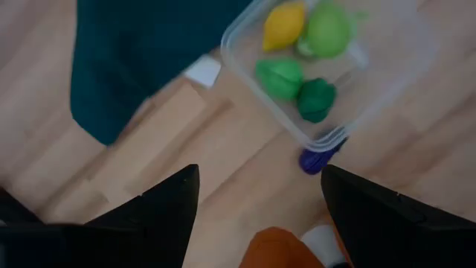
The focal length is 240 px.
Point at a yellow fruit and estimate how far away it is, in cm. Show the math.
Pixel: (283, 24)
Edges: (263, 26), (303, 26)
Apparent span = 303 - 263 = 40 px
Physical span ≈ 4.6 cm
Depth = focal length · physical span / apparent span = 240 · 4.6 / 40 = 27.6 cm
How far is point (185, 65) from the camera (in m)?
0.313
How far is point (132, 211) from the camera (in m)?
0.064
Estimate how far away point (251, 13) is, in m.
0.303
